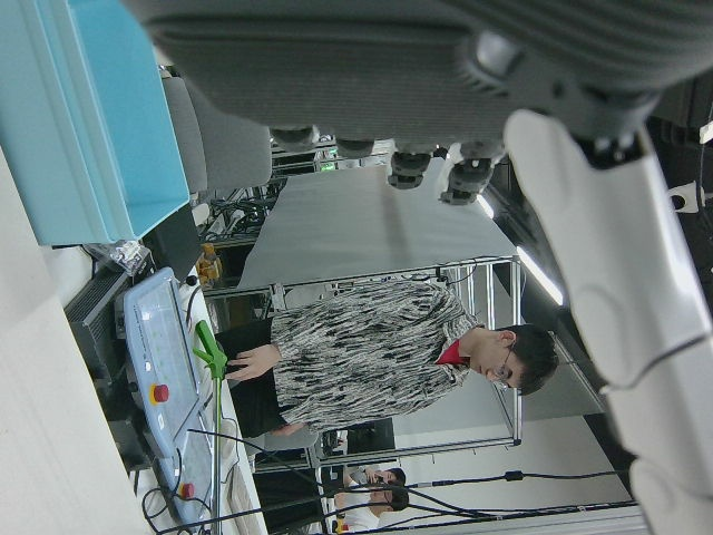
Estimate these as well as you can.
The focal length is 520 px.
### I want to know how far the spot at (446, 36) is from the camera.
I'd say 84 millimeters.

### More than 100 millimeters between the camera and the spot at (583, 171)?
yes

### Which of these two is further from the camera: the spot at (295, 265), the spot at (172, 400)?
That would be the spot at (295, 265).

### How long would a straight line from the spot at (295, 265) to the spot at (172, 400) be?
About 1790 millimeters apart.

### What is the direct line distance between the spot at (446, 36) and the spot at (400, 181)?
Straight line: 147 millimeters.

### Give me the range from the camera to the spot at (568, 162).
The spot at (568, 162) sits about 129 millimeters away.

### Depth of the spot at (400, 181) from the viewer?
231 millimeters from the camera.

